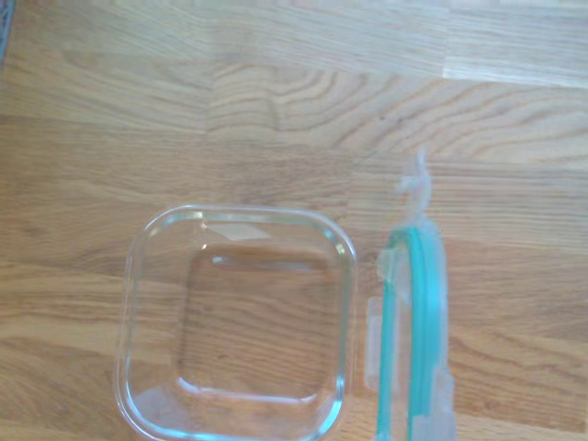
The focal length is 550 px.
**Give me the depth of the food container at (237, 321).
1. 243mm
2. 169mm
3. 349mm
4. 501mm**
3

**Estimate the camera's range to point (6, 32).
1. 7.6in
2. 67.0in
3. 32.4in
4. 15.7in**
4

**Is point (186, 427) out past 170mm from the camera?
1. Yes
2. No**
1

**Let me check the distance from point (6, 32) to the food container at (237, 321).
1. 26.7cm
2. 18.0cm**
1

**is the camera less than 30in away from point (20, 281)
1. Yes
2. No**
1

